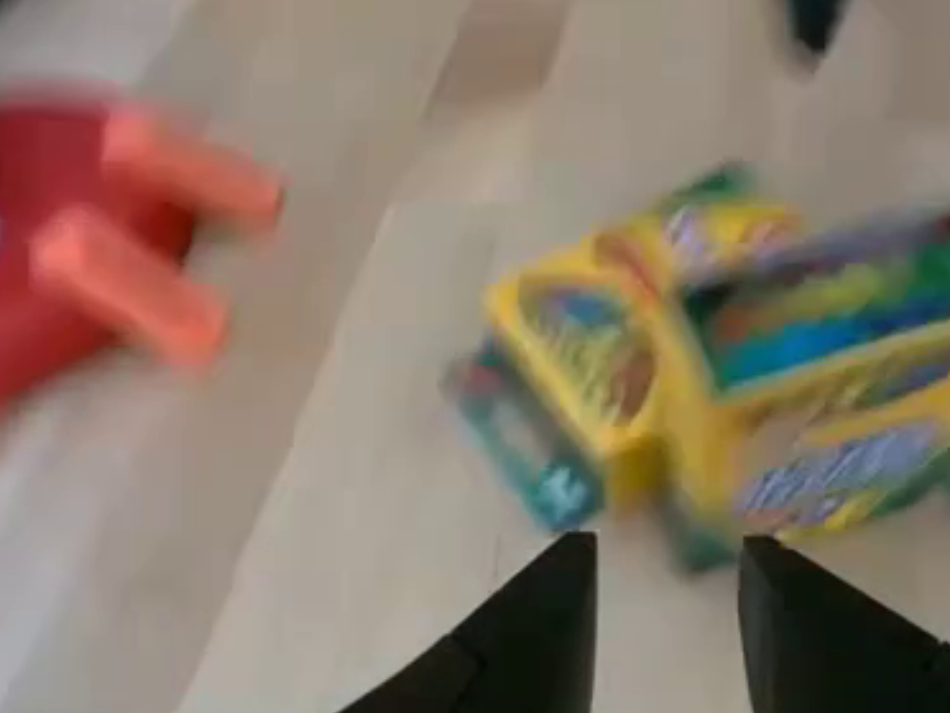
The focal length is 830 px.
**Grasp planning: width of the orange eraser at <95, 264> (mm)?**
The orange eraser at <95, 264> measures 27 millimetres across.

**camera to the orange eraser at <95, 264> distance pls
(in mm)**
The camera is separated from the orange eraser at <95, 264> by 262 millimetres.

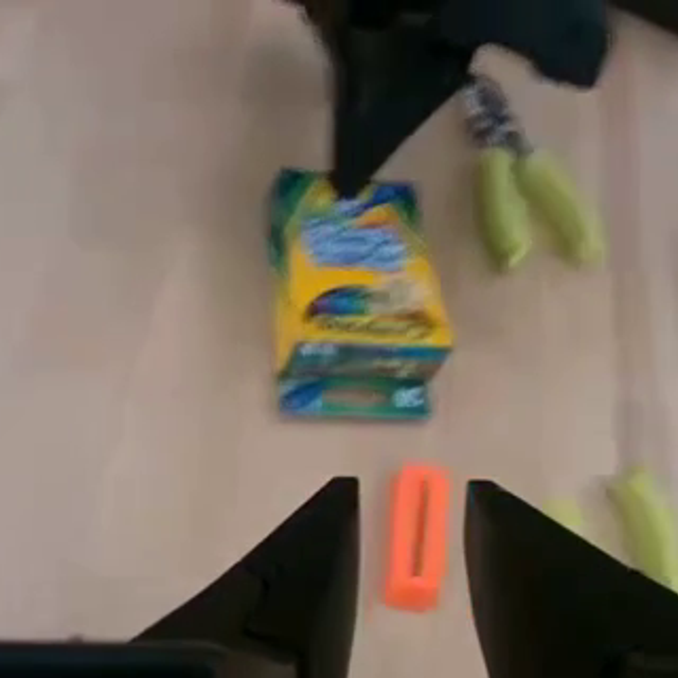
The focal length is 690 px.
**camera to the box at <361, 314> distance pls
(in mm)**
The camera is separated from the box at <361, 314> by 284 millimetres.

